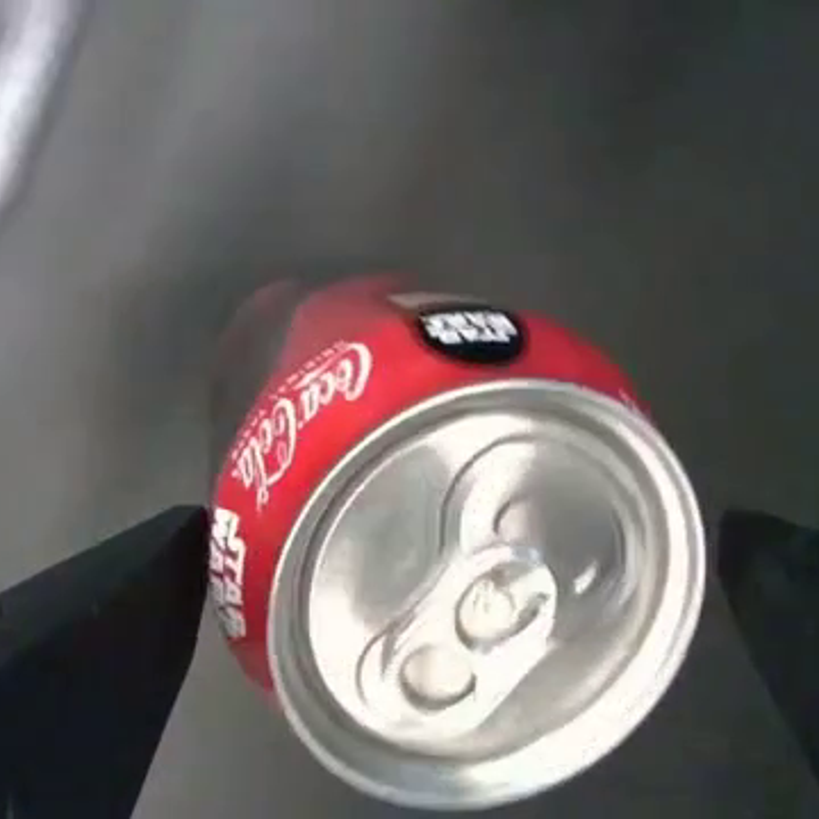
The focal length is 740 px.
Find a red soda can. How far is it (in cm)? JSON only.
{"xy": [458, 533], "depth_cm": 8.8}
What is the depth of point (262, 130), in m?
0.17
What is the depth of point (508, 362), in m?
0.08
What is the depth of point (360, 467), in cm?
8.2
